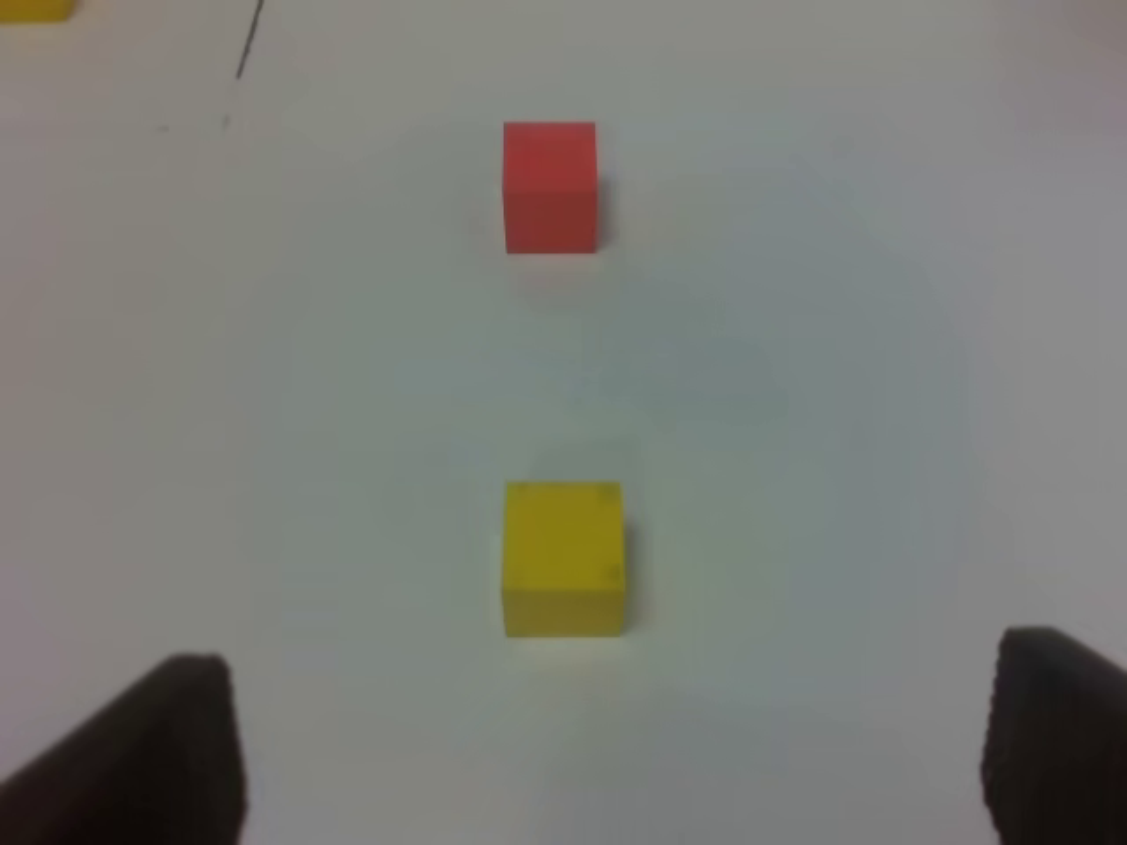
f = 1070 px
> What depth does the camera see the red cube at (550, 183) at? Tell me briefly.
About 43.9cm.
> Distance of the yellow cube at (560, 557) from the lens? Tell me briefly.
34.6cm or so.
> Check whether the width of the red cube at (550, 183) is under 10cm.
yes
